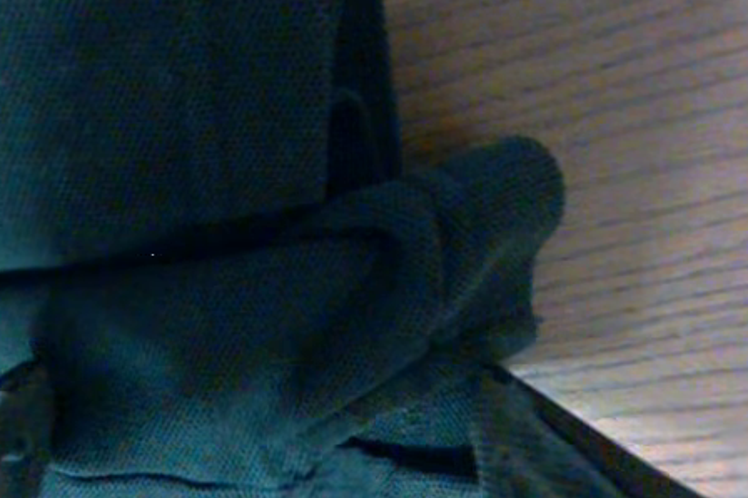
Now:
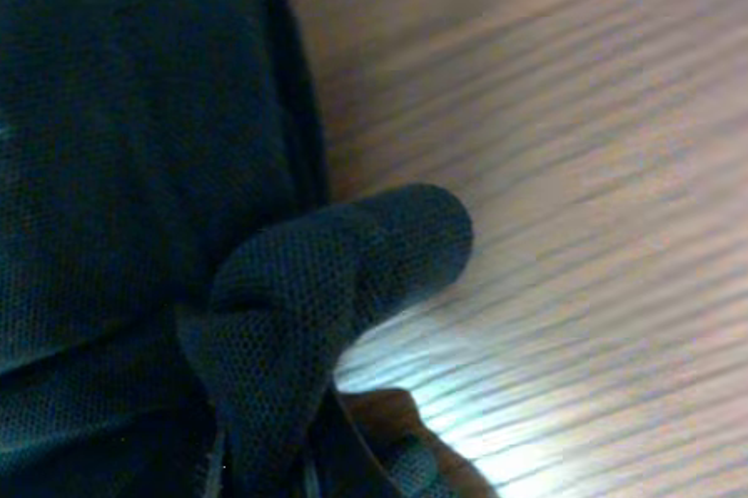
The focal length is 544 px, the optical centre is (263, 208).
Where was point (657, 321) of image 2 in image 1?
out of view
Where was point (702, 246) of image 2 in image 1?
out of view
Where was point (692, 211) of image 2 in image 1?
out of view
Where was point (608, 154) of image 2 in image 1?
out of view
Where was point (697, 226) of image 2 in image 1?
out of view
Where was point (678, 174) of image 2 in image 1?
out of view
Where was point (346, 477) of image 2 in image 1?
on the gripper
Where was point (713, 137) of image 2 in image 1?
out of view
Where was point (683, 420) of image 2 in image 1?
out of view
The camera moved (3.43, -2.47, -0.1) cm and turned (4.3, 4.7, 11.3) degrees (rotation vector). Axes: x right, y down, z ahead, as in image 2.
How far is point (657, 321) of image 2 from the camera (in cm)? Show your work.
Match in image 1: out of view, so can't triangulate
Depth ≈ 9.4 cm
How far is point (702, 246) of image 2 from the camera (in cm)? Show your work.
Match in image 1: out of view, so can't triangulate
Depth ≈ 9.1 cm
